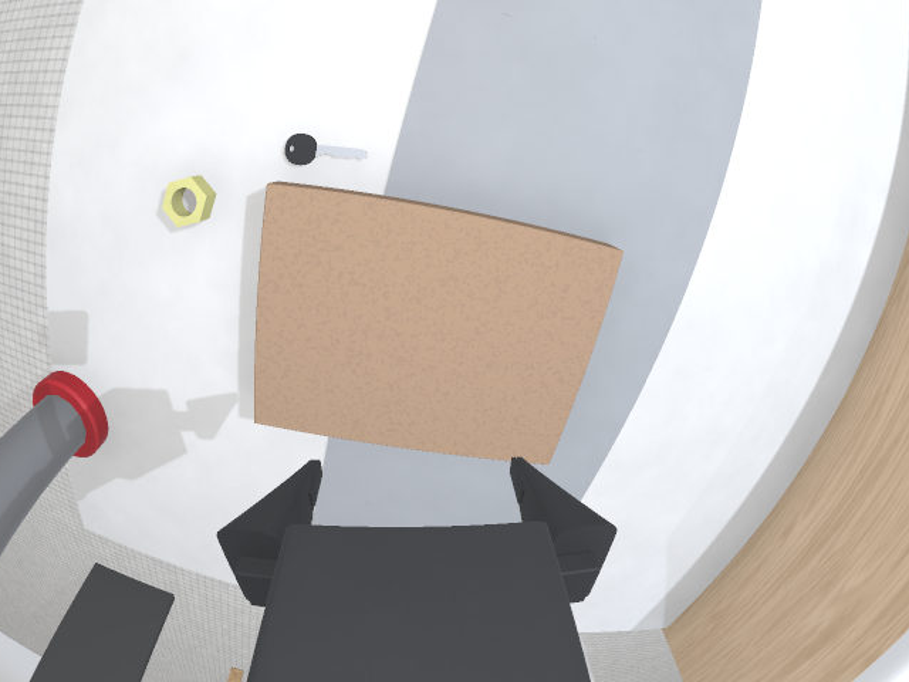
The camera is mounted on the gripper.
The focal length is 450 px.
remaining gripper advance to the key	7 inches
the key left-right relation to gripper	left
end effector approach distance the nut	7 inches
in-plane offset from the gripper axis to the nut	7 inches left and 3 inches up
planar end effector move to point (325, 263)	2 inches left and 1 inch up
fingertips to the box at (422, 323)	6 inches
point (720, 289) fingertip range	13 inches
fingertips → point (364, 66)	10 inches
